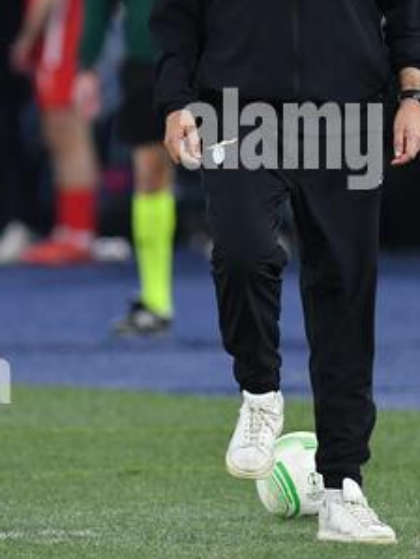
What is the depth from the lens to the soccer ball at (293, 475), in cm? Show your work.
Edges: (289, 432), (289, 518)
Actual size across the line of sight ~ 23.4 cm
Size in the image = 518 - 432 = 86 px
Focal length ~ 2530 px
Depth = focal length * actual size / size in the image = 2530 * 23.4 / 86 = 688.4 cm
